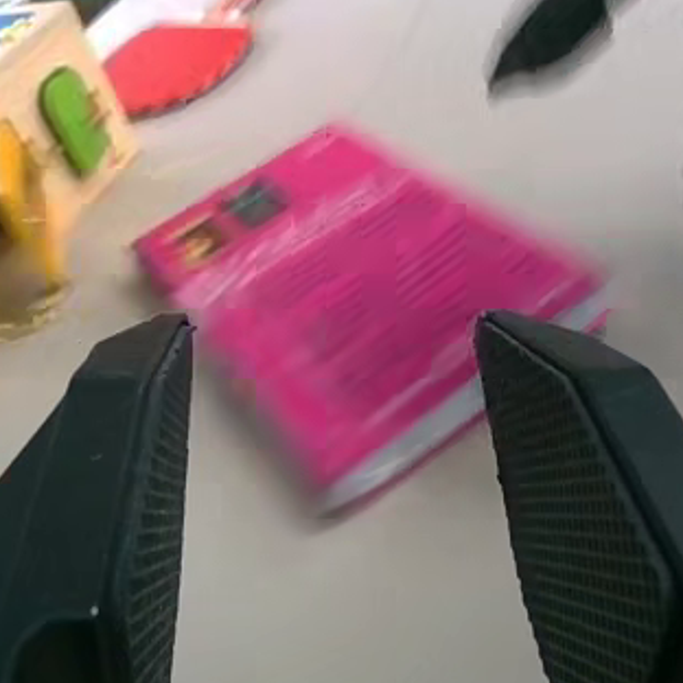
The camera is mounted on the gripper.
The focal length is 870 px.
Tell me the width of the pink book at (336, 274) in the real world. I need it in millimetres. About 152 mm
Tell me the distance between the camera and the pink book at (336, 274). I need it in millimetres. About 431 mm
